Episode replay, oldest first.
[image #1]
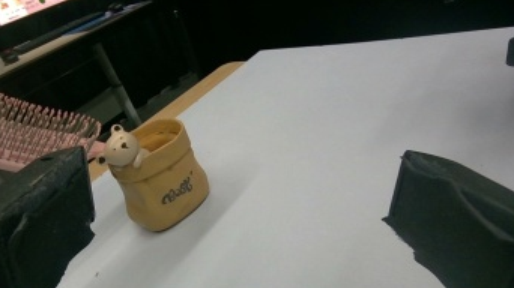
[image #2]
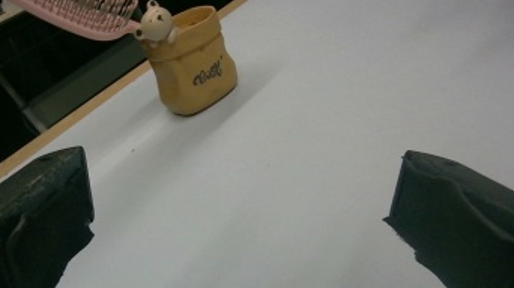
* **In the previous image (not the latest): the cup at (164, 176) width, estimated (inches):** 3
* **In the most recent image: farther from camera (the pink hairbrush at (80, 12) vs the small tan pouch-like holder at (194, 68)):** small tan pouch-like holder
